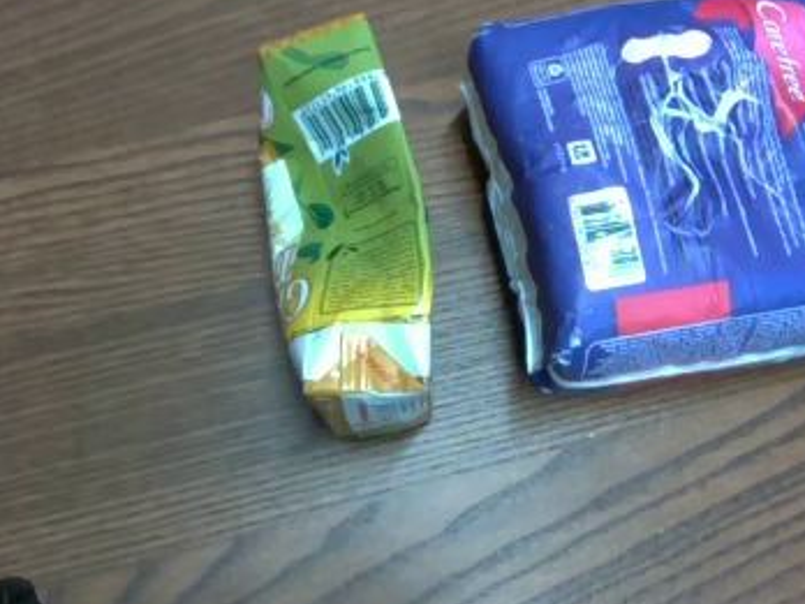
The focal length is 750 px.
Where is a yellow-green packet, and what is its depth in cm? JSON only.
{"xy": [343, 193], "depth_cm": 25.0}
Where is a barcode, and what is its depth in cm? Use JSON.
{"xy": [355, 109], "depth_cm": 24.3}
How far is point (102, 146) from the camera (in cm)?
30.1
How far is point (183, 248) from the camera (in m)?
0.290
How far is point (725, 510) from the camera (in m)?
0.272
